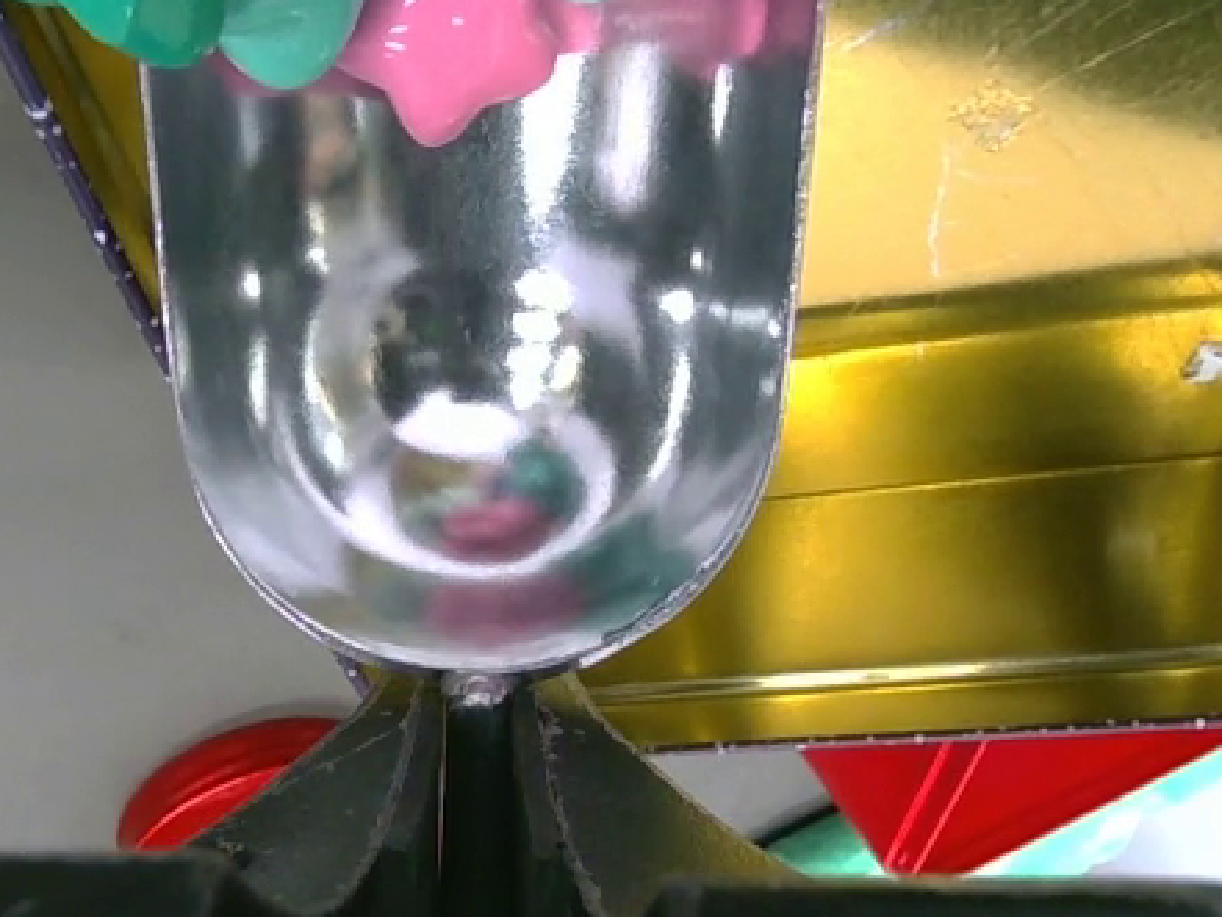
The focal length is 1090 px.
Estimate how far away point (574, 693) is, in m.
0.116
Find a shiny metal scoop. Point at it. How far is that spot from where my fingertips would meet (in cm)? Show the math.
Where the fingertips would meet: at (485, 652), depth: about 14.9 cm
Shiny metal scoop: at (477, 364), depth: about 10.4 cm
Ahead = object depth - fingertip depth = 10.4 - 14.9 = -4.5 cm
Right of the fingertips: about 0.0 cm
Down from the fingertips: about -3.4 cm
Straight-line distance = sqrt(ahead^2 + right^2 + down^2) = sqrt((-4.5)^2 + 0.0^2 + (-3.4)^2) = 5.6 cm
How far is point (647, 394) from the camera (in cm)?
10.7
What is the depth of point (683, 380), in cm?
10.7
